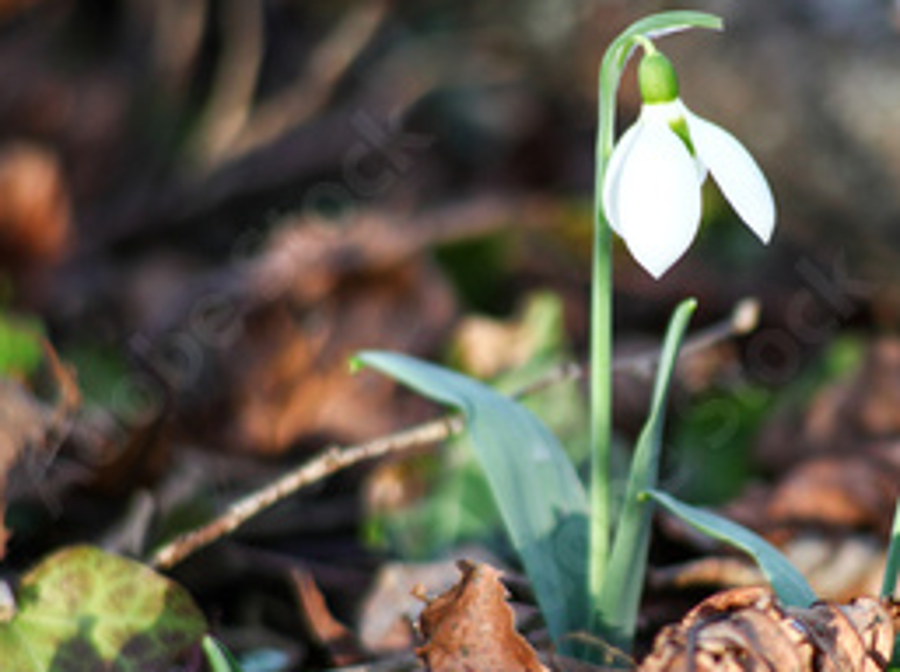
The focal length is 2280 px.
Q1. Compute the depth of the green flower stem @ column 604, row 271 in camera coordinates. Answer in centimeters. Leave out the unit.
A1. 41.6

